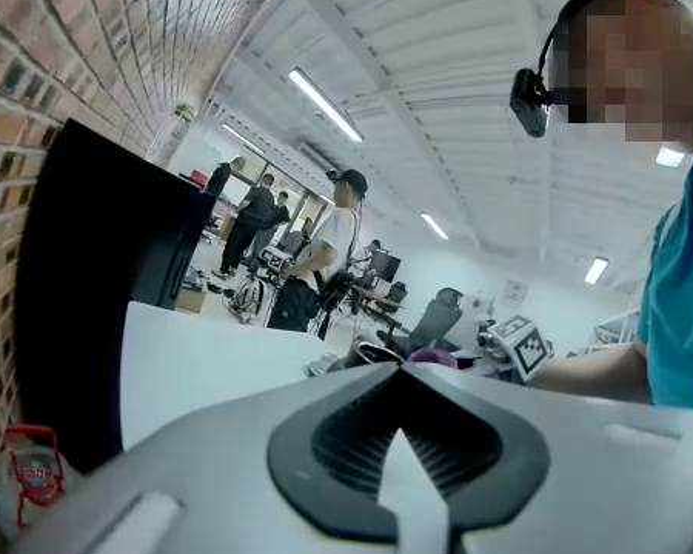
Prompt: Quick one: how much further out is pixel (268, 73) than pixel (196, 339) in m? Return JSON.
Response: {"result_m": 2.1}

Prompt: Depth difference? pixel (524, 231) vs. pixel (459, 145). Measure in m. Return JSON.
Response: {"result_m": 1.0}

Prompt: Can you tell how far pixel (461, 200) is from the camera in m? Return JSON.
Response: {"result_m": 3.7}

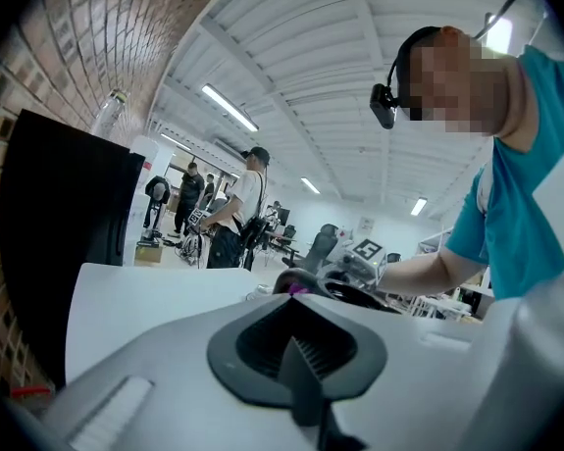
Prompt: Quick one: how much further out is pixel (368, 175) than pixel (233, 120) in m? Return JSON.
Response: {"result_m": 0.5}

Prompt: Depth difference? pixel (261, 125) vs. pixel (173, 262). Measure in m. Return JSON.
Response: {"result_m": 1.0}

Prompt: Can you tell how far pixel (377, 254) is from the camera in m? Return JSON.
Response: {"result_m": 0.3}

